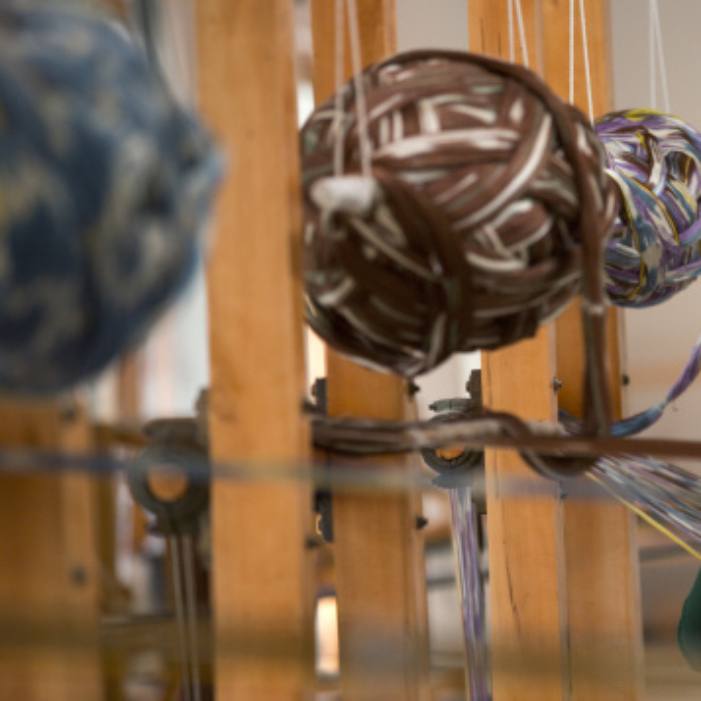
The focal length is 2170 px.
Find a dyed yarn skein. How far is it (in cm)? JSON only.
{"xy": [446, 209], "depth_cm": 166.1}
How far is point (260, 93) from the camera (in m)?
1.725
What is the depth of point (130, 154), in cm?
138.7
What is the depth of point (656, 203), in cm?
221.4
